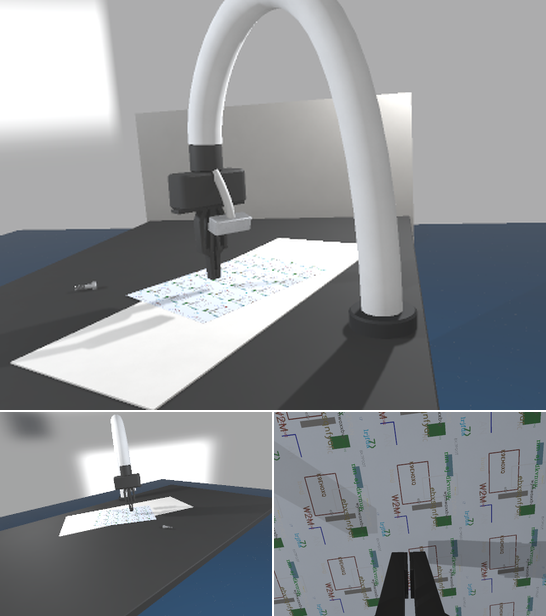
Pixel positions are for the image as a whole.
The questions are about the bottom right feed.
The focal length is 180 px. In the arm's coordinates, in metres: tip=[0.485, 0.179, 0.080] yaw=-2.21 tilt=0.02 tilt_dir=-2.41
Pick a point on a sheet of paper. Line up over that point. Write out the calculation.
Sheet of paper: at (408, 504)
Where the gripper would land: (407, 549)
Offset right in the picture ~ 0.001 m
Offset up in the picture ~ 0.029 m
Picture right, in the arm's axes = (cos(yaw), sin(yaw)) = (cos(-2.21), sin(-2.21)) = (-0.597, -0.803)
Picture up, in the arm's axes = (-sin(yaw), cos(yaw)) = (0.803, -0.597)
Move = offset right * picture right + offset up * picture up = 0.001 * (-0.597, -0.803) + 0.029 * (0.803, -0.597) = (0.023, -0.018) m
Goal = tip + move = (0.485, 0.179) + (0.023, -0.018) = (0.508, 0.161) m
Distance to move = sqrt(0.023**2 + (-0.018)**2) = 0.029 m
Lined up already (within 0.02 m)? 0.029 >= 0.02, so no
